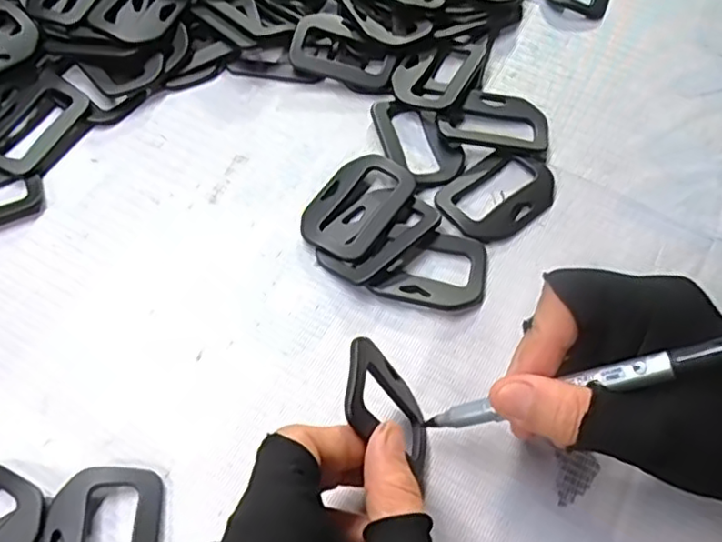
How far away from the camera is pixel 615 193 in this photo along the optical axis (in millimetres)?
337

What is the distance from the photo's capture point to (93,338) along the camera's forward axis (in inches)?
11.58

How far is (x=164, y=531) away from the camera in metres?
0.253

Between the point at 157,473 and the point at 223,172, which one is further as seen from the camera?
the point at 223,172

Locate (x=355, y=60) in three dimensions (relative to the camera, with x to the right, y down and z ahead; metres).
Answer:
(-0.003, -0.124, 0.380)

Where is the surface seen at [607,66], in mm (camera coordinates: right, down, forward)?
(146, -121, 382)

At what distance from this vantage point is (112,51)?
0.358 metres

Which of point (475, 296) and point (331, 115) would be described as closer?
point (475, 296)

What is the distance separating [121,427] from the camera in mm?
274

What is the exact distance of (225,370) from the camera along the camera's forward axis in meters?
0.286

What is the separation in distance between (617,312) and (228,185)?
0.662 ft

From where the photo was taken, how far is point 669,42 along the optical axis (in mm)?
390

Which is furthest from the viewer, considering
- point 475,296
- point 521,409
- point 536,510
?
point 475,296

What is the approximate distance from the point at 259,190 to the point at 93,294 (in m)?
0.096

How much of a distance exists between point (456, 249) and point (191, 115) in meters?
0.167

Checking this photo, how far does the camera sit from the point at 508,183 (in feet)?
1.114

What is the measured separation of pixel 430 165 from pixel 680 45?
0.595ft

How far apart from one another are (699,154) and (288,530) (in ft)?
0.979

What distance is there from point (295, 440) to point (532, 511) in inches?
4.45

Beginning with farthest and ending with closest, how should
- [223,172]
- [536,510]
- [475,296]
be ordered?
[223,172]
[475,296]
[536,510]

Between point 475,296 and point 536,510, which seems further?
point 475,296

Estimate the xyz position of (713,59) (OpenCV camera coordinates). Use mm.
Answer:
(211, -126, 387)

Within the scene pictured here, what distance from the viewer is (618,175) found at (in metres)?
0.341
